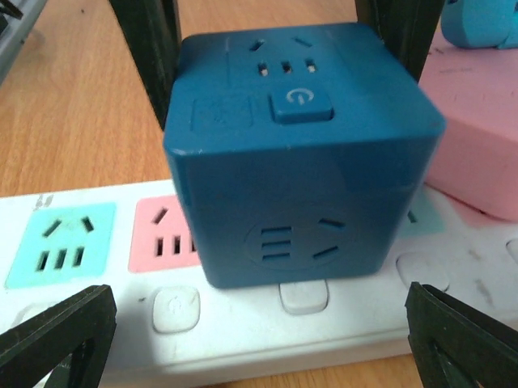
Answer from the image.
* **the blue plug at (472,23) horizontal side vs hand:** right
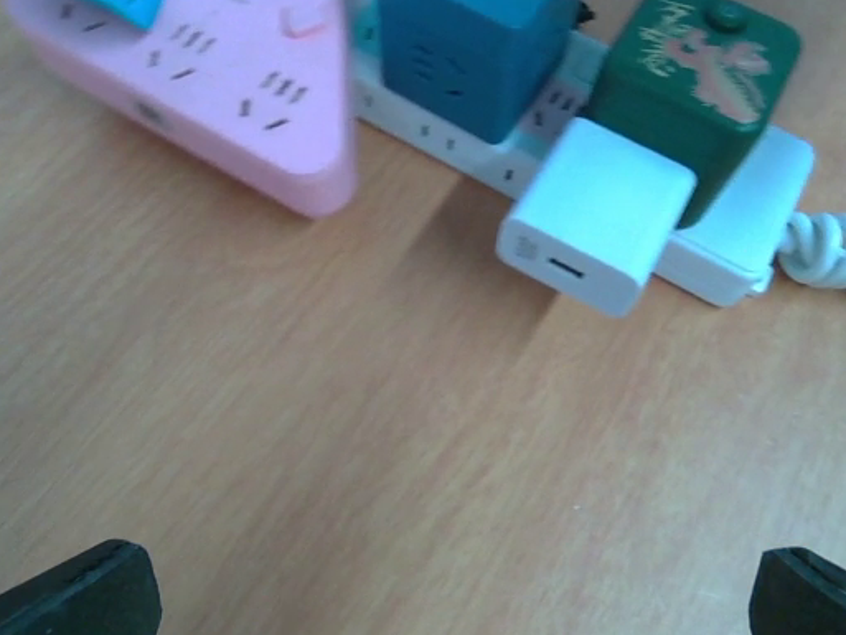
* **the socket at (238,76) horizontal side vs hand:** left
